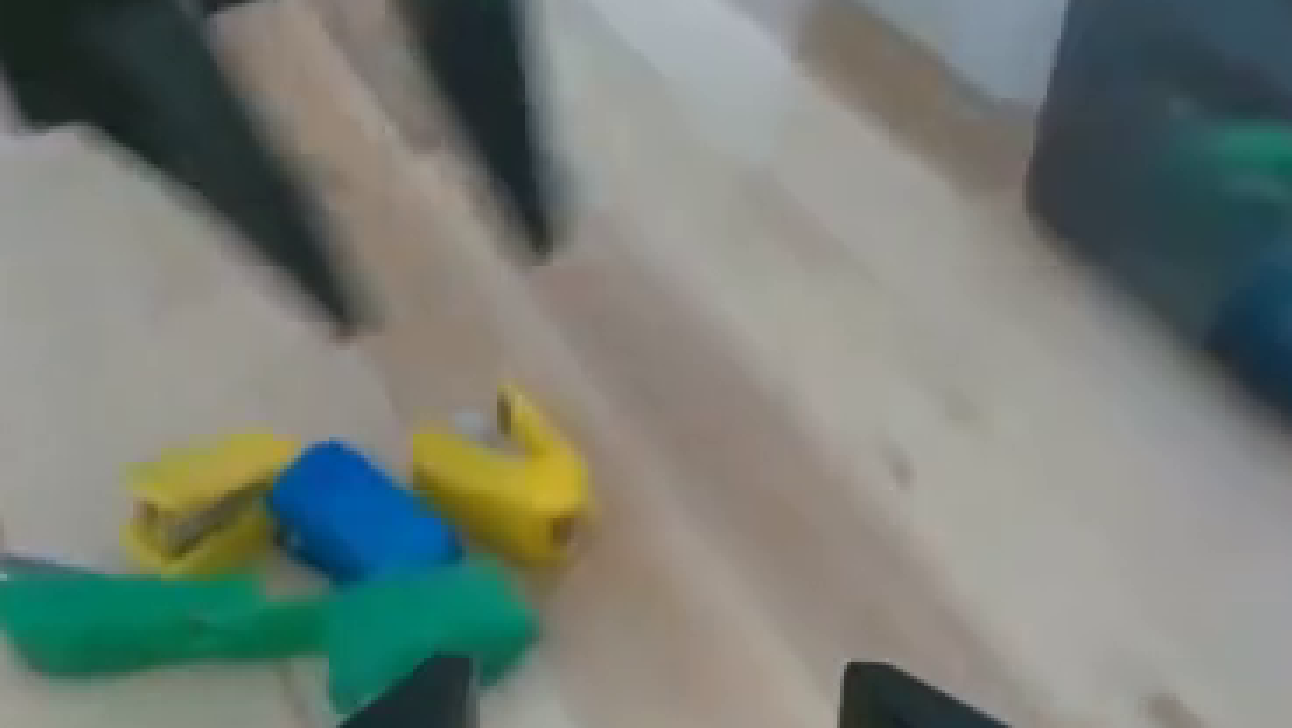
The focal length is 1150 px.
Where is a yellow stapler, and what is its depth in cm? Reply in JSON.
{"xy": [502, 484], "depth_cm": 22.7}
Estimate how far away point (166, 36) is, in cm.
17.3
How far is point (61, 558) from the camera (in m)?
0.235
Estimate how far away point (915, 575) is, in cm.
23.6
